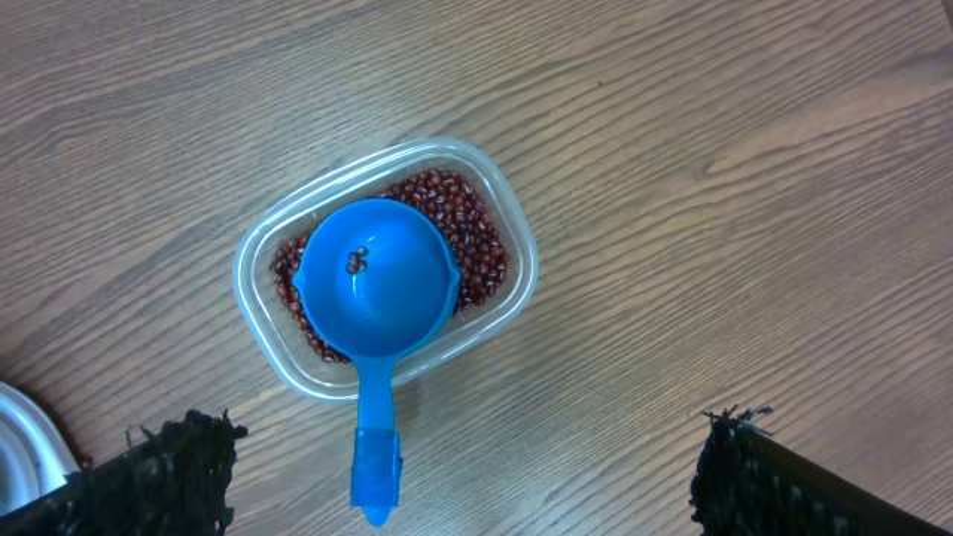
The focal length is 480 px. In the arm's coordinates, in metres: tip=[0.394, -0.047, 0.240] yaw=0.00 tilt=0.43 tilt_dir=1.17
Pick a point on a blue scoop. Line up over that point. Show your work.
Blue scoop: pixel (378, 307)
Where the gripper would land: (416, 317)
Error right in the picture ≈ -0.022 m
Error up in the picture ≈ 0.004 m
Picture right, in the arm's axes = (cos(yaw), sin(yaw)) = (cos(0.00), sin(0.00)) = (1.000, 0.000)
Picture up, in the arm's axes = (-sin(yaw), cos(yaw)) = (0.000, 1.000)
Move = error right × picture right + error up × picture up = -0.022 × (1.000, 0.000) + 0.004 × (0.000, 1.000) = (-0.022, 0.004) m
Target = tip + move = (0.394, -0.047) + (-0.022, 0.004) = (0.372, -0.043) m
Length of the move = √((-0.022)² + 0.004²) = 0.022 m
Lined up before the move (within 0.02 m)? 0.022 ≥ 0.02, so no
